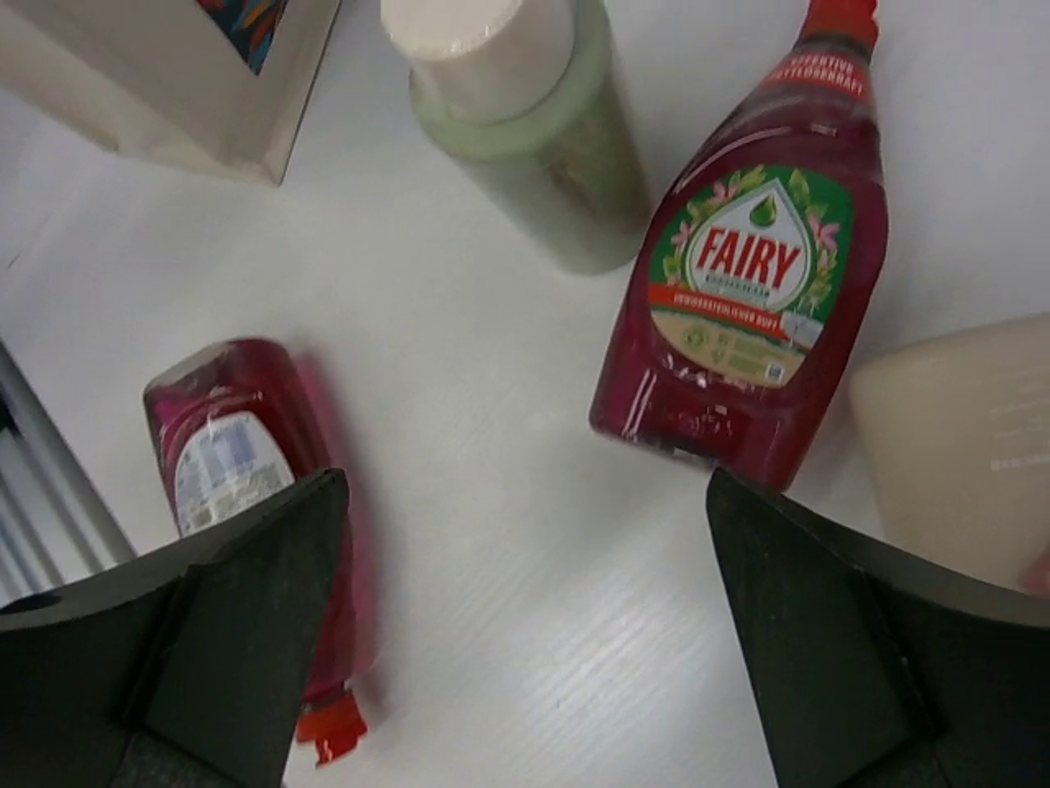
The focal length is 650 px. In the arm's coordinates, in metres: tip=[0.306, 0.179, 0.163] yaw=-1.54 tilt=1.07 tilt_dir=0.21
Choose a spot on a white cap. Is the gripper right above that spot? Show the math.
White cap: at (489, 58)
Spot straight below the gripper: (632, 498)
Offset right in the image ≈ -0.008 m
Offset up in the image ≈ 0.114 m
Image right, in the arm's axes = (cos(yaw), sin(yaw)) = (cos(-1.54), sin(-1.54)) = (0.031, -1.000)
Image up, in the arm's axes = (-sin(yaw), cos(yaw)) = (1.000, 0.031)
Move = offset right × image right + offset up × image up = -0.008 × (0.031, -1.000) + 0.114 × (1.000, 0.031) = (0.114, 0.012) m
Target = tip + move = (0.306, 0.179) + (0.114, 0.012) = (0.420, 0.191) m
Length of the move = √(0.114² + 0.012²) = 0.115 m
Lined up (within 0.02 m)? 0.115 ≥ 0.02, so no
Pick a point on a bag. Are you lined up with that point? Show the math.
Bag: at (194, 86)
Spot straight below the gripper: (632, 498)
Offset right in the image ≈ -0.201 m
Offset up in the image ≈ 0.207 m
Image right, in the arm's axes = (cos(yaw), sin(yaw)) = (cos(-1.54), sin(-1.54)) = (0.031, -1.000)
Image up, in the arm's axes = (-sin(yaw), cos(yaw)) = (1.000, 0.031)
Move = offset right × image right + offset up × image up = -0.201 × (0.031, -1.000) + 0.207 × (1.000, 0.031) = (0.201, 0.207) m
Target = tip + move = (0.306, 0.179) + (0.201, 0.207) = (0.507, 0.386) m
Length of the move = √(0.201² + 0.207²) = 0.289 m
Lined up (within 0.02 m)? 0.289 ≥ 0.02, so no
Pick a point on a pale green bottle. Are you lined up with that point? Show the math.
Pale green bottle: at (515, 91)
Spot straight below the gripper: (632, 498)
Offset right in the image ≈ -0.006 m
Offset up in the image ≈ 0.113 m
Image right, in the arm's axes = (cos(yaw), sin(yaw)) = (cos(-1.54), sin(-1.54)) = (0.031, -1.000)
Image up, in the arm's axes = (-sin(yaw), cos(yaw)) = (1.000, 0.031)
Move = offset right × image right + offset up × image up = -0.006 × (0.031, -1.000) + 0.113 × (1.000, 0.031) = (0.113, 0.010) m
Target = tip + move = (0.306, 0.179) + (0.113, 0.010) = (0.419, 0.189) m
Length of the move = √(0.113² + 0.010²) = 0.113 m
Lined up (within 0.02 m)? 0.113 ≥ 0.02, so no
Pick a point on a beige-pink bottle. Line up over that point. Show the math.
Beige-pink bottle: at (949, 409)
Spot straight below the gripper: (632, 498)
Offset right in the image ≈ 0.114 m
Offset up in the image ≈ 0.026 m
Image right, in the arm's axes = (cos(yaw), sin(yaw)) = (cos(-1.54), sin(-1.54)) = (0.031, -1.000)
Image up, in the arm's axes = (-sin(yaw), cos(yaw)) = (1.000, 0.031)
Move = offset right × image right + offset up × image up = 0.114 × (0.031, -1.000) + 0.026 × (1.000, 0.031) = (0.030, -0.113) m
Target = tip + move = (0.306, 0.179) + (0.030, -0.113) = (0.336, 0.066) m
Length of the move = √(0.030² + (-0.113)²) = 0.117 m
Already lined up (within 0.02 m)? 0.117 ≥ 0.02, so no
